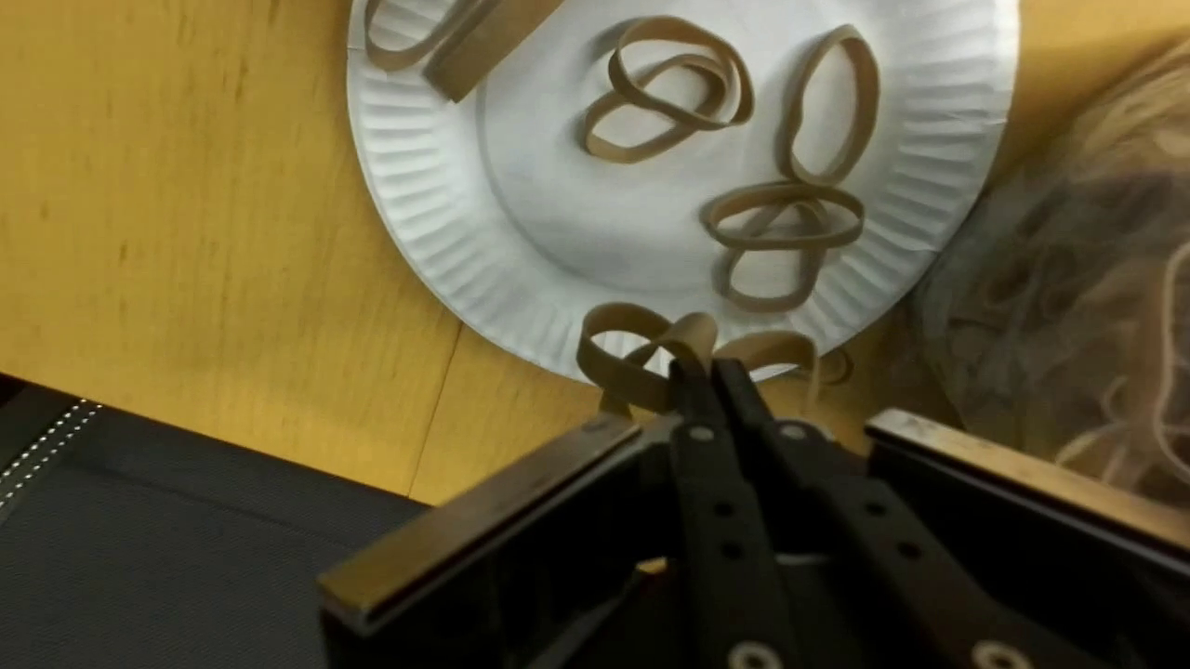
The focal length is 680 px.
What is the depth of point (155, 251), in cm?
31.1
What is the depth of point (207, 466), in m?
0.40
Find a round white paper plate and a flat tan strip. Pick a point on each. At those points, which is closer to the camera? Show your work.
Round white paper plate: pixel (558, 213), depth ≈ 27.6 cm
Flat tan strip: pixel (492, 46), depth ≈ 23.4 cm
Comparison: 23.4 < 27.6
Answer: flat tan strip
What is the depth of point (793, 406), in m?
0.32
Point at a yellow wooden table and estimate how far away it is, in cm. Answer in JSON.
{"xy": [233, 231], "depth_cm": 30.1}
